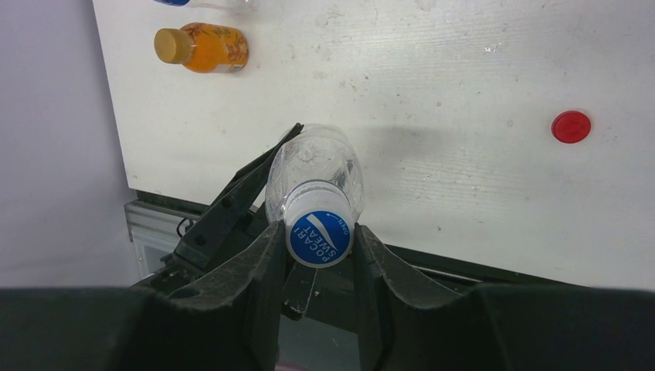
Question: To retreat from the orange-gold cap at (x=171, y=39), should a gripper at the image's centre head left or right in the picture?
Answer: Right.

Question: Working up from the photo's lower edge, would the orange bottle at (x=205, y=46) be met later than the red cap at (x=571, y=124)?
Answer: Yes.

Question: To set a cup down right next to the orange bottle at (x=205, y=46), which side of the image should it go on, right or left?
Answer: Left.

Question: Is the red cap at (x=571, y=124) the wrong answer to 'which is more to the right in this image, the red cap at (x=571, y=124) or the orange bottle at (x=205, y=46)?'
Answer: No.

Question: Would lifting the orange-gold cap at (x=171, y=39) straight up in the picture leave it on the left side of the image?
Answer: Yes.

Question: Turn the image a quarter turn counterclockwise. Which of the red cap at (x=571, y=124) or the orange bottle at (x=205, y=46) would then be further left?
Answer: The orange bottle.

